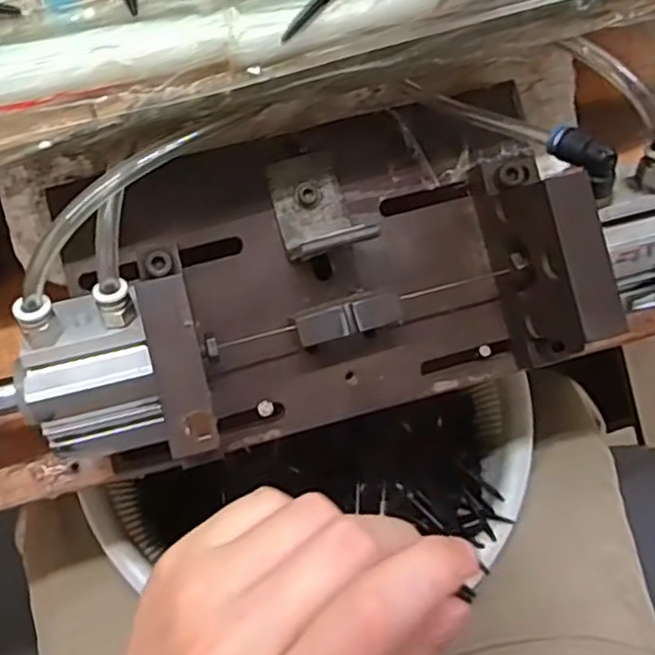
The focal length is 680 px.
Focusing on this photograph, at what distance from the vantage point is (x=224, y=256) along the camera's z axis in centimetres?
33.5

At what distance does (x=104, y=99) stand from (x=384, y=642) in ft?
0.655

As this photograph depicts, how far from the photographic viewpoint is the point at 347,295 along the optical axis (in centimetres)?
34.5

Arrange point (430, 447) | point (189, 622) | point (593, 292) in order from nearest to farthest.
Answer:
point (189, 622) → point (593, 292) → point (430, 447)

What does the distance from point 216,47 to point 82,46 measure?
49 millimetres

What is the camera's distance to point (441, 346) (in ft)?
1.178

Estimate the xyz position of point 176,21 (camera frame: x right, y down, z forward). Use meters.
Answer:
(-0.057, -0.115, 0.240)

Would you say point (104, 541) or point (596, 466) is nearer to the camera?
point (104, 541)

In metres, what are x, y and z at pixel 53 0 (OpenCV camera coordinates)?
(-0.112, -0.134, 0.254)

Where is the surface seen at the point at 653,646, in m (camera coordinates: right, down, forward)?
(0.211, 0.207, 0.499)

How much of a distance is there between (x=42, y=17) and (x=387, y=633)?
247mm

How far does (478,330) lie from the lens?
364mm

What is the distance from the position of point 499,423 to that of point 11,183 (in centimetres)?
42.2

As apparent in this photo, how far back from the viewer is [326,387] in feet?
1.144

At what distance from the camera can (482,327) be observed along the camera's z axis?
0.364 metres

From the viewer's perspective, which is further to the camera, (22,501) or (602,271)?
(22,501)

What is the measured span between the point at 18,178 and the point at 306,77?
0.161 meters

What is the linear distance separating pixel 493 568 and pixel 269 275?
30.6 cm

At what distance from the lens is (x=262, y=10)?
0.806 ft

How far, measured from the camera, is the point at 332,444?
52.1 cm

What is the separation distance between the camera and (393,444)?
1.776ft

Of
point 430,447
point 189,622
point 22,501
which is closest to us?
point 189,622
